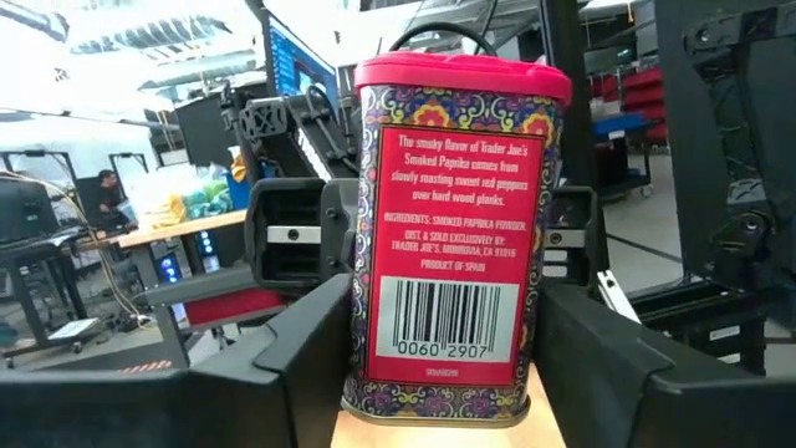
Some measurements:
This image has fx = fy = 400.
Input: Per the end effector's camera, does it need to go up or down to point at the red-lidded paprika tin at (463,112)?
Output: up
Input: From the wrist cam's point of view, where is the lid relative to the gripper's aim, horizontally and vertically?
Output: right 2 millimeters and up 57 millimeters
Input: Give the depth of the red-lidded paprika tin relative to the camera.
Output: 81 millimeters
